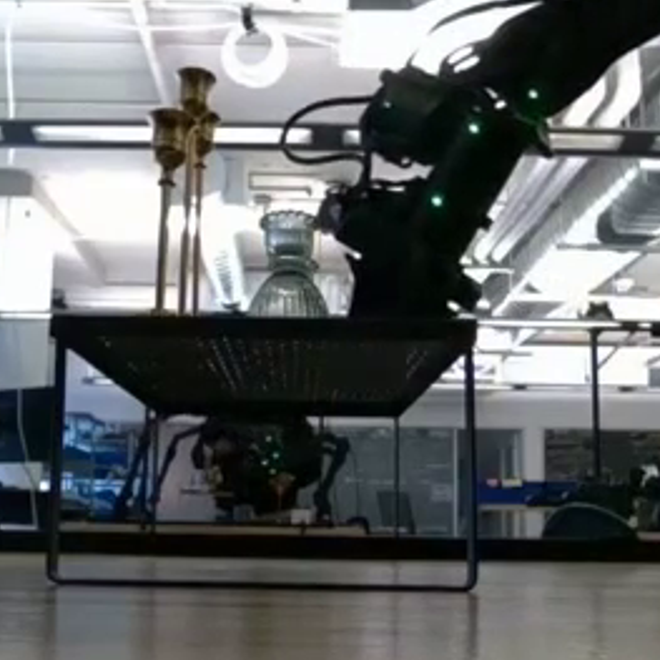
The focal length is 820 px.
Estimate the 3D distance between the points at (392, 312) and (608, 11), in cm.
25.2
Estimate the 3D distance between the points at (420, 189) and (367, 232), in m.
0.085
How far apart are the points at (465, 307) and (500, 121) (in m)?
0.158
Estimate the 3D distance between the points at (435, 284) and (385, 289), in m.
0.089
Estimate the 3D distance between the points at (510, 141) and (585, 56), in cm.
7.3
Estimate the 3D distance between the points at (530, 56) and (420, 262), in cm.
16.4
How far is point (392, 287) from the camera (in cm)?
60.0
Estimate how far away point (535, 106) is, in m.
0.617
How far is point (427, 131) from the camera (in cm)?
64.6
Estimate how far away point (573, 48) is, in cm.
57.1
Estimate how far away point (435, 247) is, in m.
0.631
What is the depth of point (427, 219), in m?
0.629
